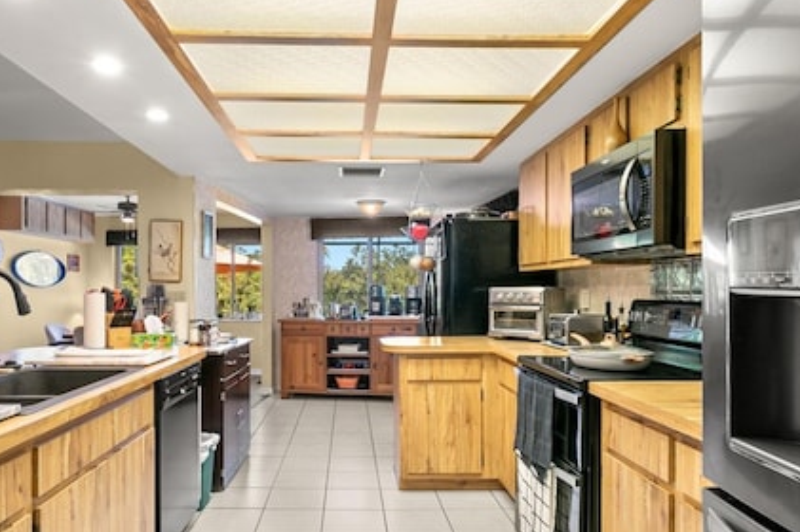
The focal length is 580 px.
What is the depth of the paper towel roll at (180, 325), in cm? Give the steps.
Edge pixels: (180, 301), (180, 345)
True size ≈ 29.1 cm
Size in the image = 345 - 301 = 44 px
Depth = focal length * true size / size in the image = 580 * 29.1 / 44 = 383.6 cm
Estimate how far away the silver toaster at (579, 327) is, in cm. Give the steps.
Edge pixels: (547, 330), (604, 327)
True size ≈ 33.5 cm
Size in the image = sqrt((604 - 547)^2 + (330 - 327)^2) = 57 px
Depth = focal length * true size / size in the image = 580 * 33.5 / 57 = 340.9 cm
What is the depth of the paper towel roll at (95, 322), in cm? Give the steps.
Edge pixels: (96, 289), (95, 349)
True size ≈ 30.9 cm
Size in the image = sqrt((96 - 95)^2 + (349 - 289)^2) = 60 px
Depth = focal length * true size / size in the image = 580 * 30.9 / 60 = 298.7 cm
